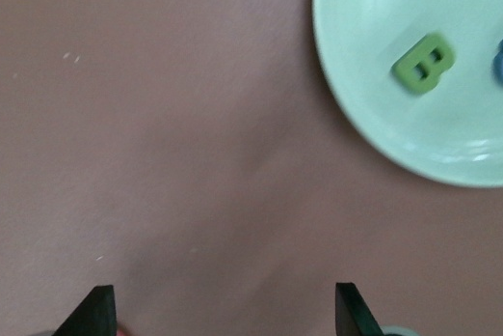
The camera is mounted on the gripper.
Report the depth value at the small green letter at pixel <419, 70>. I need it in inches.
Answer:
approximately 8.5 inches
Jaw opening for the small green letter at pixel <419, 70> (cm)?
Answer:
approximately 3.2 centimeters
